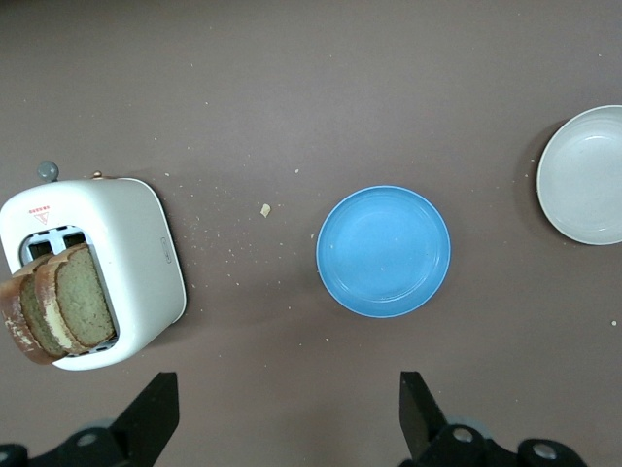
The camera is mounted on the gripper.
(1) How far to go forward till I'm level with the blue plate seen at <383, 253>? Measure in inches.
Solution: 16.2 in
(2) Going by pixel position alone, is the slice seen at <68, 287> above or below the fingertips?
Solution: Above
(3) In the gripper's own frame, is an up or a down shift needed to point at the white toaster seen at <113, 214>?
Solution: Up
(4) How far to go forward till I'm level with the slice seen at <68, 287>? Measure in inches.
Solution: 8.6 in
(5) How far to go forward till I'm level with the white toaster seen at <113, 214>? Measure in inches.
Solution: 10.9 in
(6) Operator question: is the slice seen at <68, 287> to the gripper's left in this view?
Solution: Yes
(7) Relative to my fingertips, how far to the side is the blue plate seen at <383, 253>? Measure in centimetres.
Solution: Right by 11.5 cm
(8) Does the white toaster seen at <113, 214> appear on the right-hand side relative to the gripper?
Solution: No
